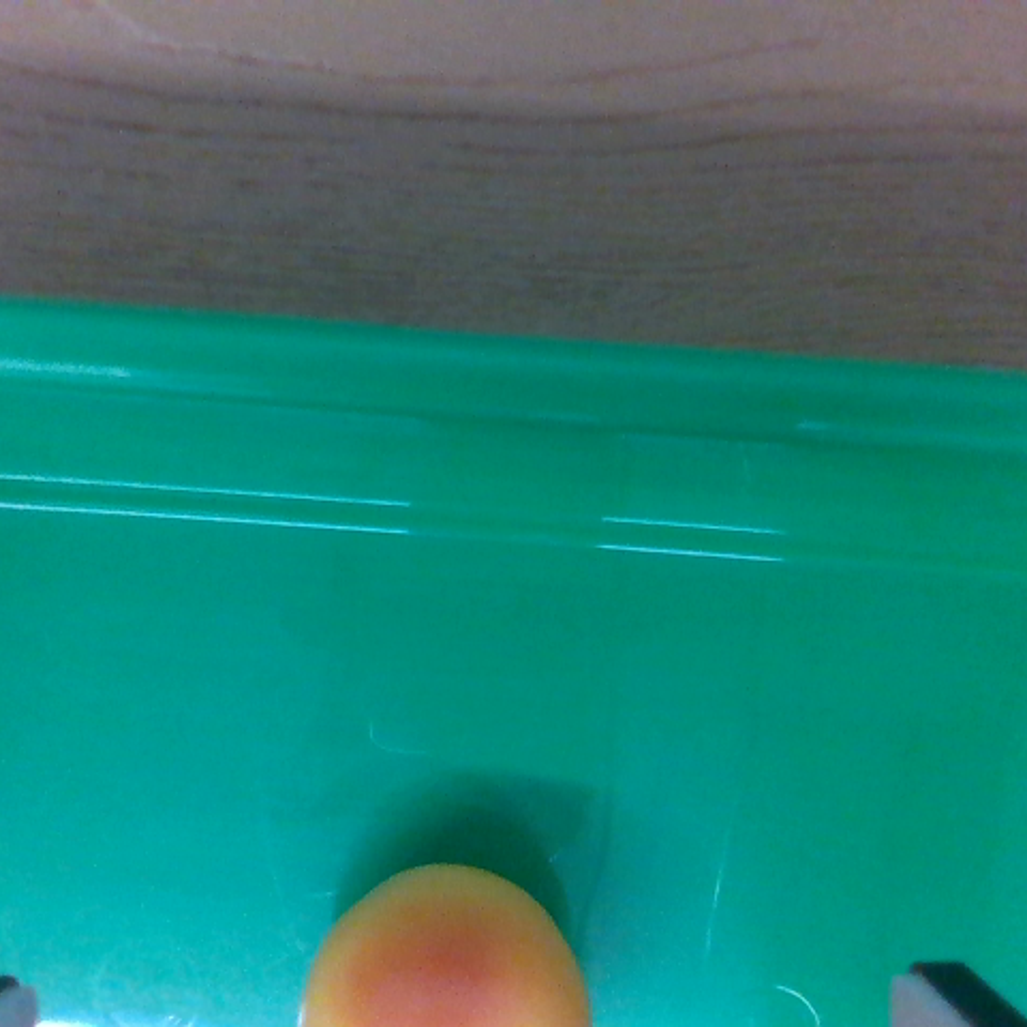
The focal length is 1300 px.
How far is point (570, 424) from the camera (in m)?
0.18
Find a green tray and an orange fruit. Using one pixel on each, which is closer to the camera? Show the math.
Green tray: at (424, 386), depth ≈ 18.3 cm
Orange fruit: at (448, 953), depth ≈ 26.6 cm
Compare the depths: 18.3 < 26.6
Answer: green tray
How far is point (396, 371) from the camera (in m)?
0.18
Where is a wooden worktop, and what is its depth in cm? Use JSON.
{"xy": [465, 193], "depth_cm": 31.0}
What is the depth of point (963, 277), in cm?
31.1
